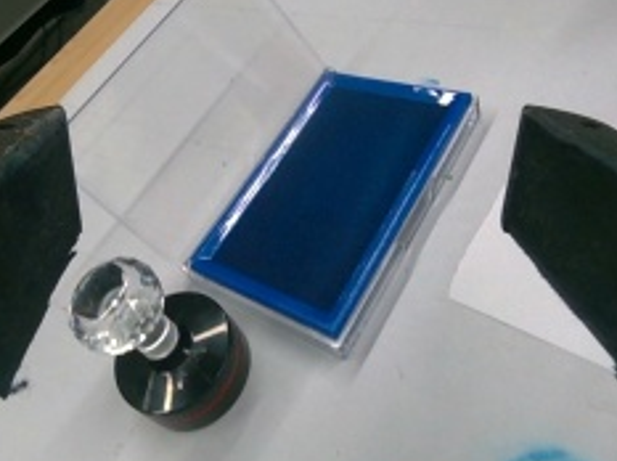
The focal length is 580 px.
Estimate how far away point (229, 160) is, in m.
0.326
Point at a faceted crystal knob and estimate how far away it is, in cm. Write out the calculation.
Location: (120, 321)
Edges: (76, 332), (163, 299)
Span in pixels = sqrt((163 - 76)^2 + (332 - 299)^2) = 93 px
Actual span: about 3.1 cm
Distance from the camera = focal length * actual span / span in pixels = 580 * 3.1 / 93 = 19.3 cm
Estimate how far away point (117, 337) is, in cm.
19.4
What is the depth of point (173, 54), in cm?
27.5
